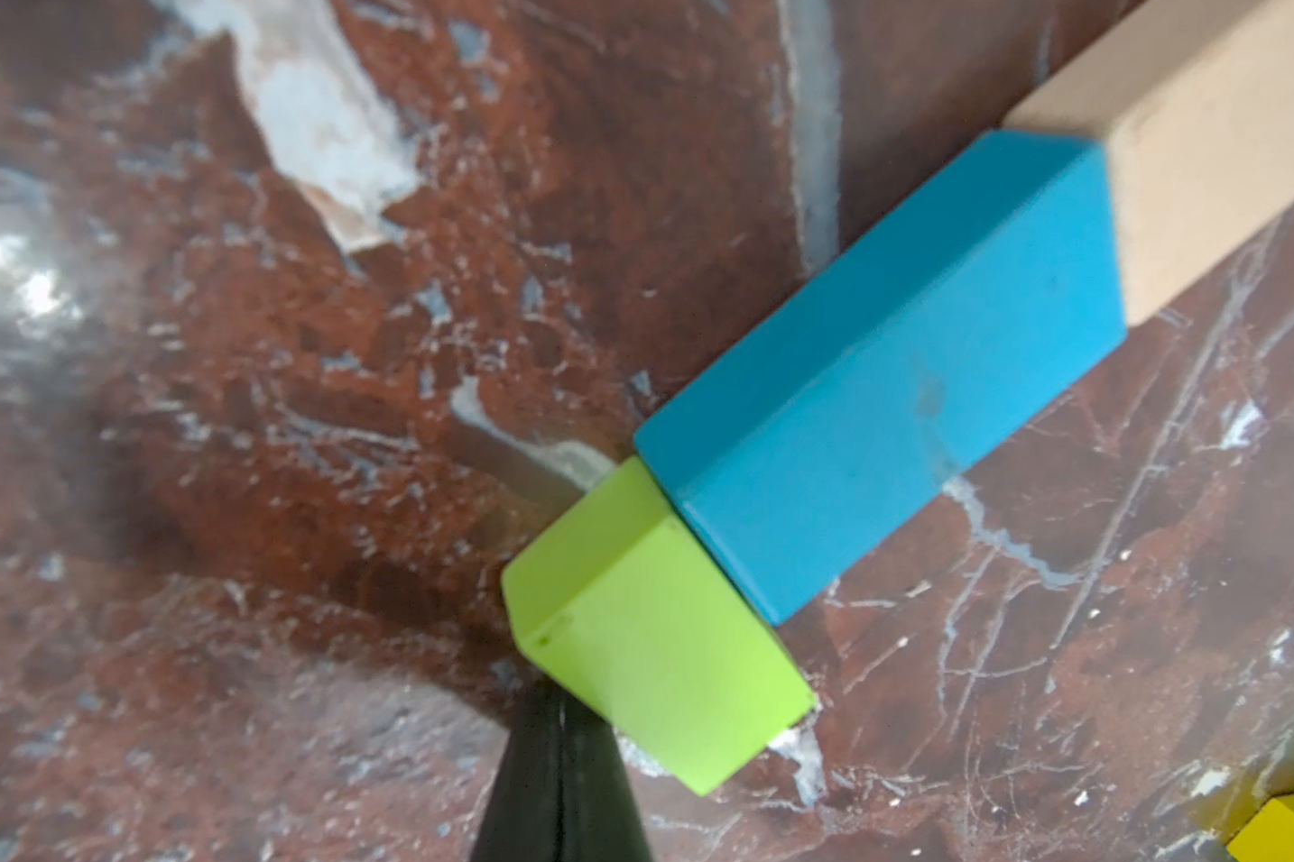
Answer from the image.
Estimate the small green wooden block at (635, 622)'s real width, not how big it looks in the image. I need it in metres.
roughly 0.024m
Can u tell how long the blue block at (955, 322) is
I need it in metres.
Around 0.059m long.
Set the gripper width for the blue block at (955, 322): how wide is it (metres)?
0.031m or so.
Let me know the depth of the blue block at (955, 322). I need it in metres.
It's 0.069m away.
